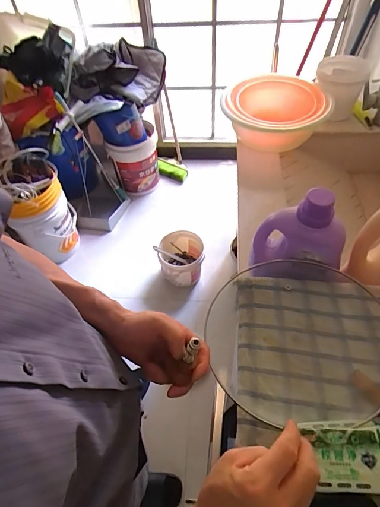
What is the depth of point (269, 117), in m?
0.989
